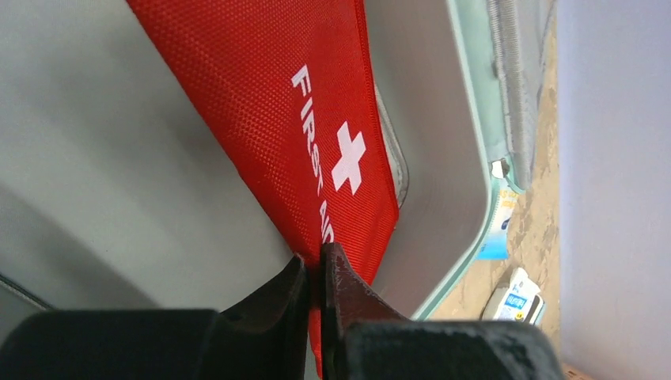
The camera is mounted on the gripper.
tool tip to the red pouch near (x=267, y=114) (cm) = 7.5
